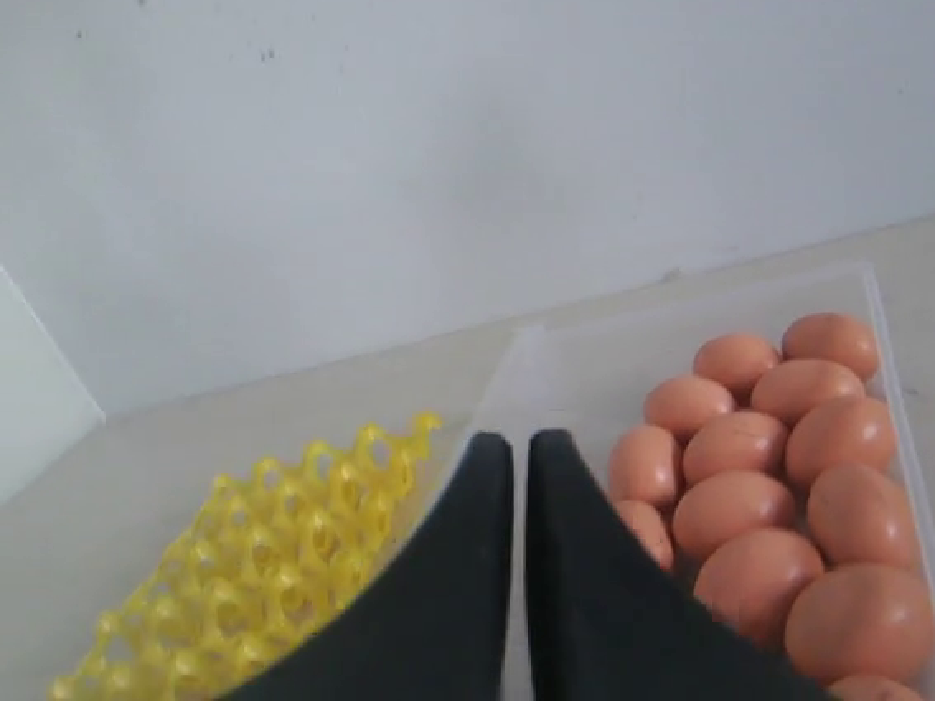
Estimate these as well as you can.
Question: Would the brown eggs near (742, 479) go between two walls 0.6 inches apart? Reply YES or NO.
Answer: NO.

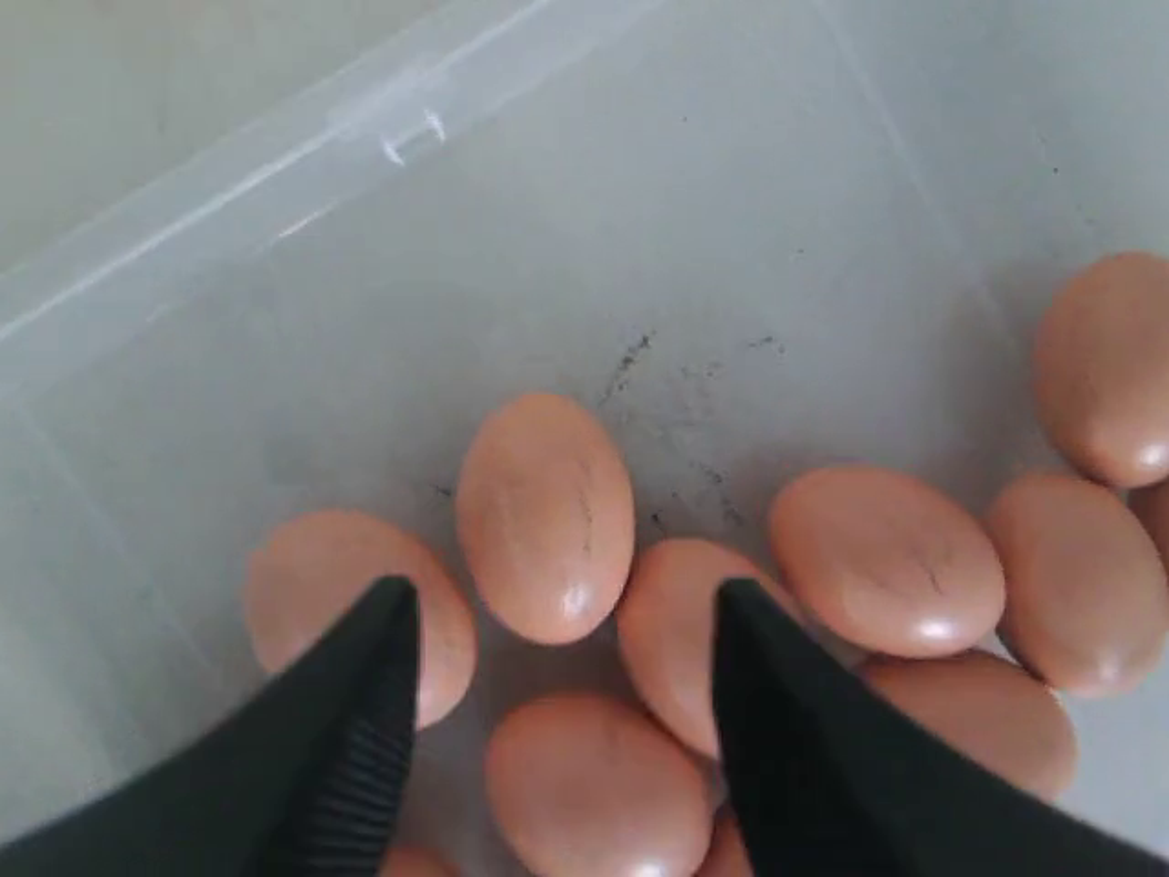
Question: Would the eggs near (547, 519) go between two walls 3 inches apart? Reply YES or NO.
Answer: YES.

